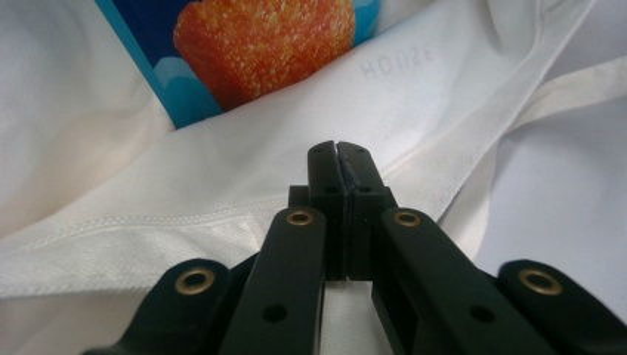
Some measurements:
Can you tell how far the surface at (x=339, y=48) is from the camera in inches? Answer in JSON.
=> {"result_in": 5.9}
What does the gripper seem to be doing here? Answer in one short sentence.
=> It seems to be reaching toward or handling the white cloth.
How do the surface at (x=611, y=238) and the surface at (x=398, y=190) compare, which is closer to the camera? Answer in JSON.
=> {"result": "surface at (x=398, y=190)"}
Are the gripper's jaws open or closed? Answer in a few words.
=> Closed, or nearly closed
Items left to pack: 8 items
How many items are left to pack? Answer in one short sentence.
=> There are 8 items left to pack.
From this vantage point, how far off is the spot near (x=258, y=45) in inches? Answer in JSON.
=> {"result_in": 4.8}
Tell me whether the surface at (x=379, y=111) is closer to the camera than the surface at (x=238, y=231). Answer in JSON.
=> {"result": false}
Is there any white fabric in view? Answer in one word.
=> Yes
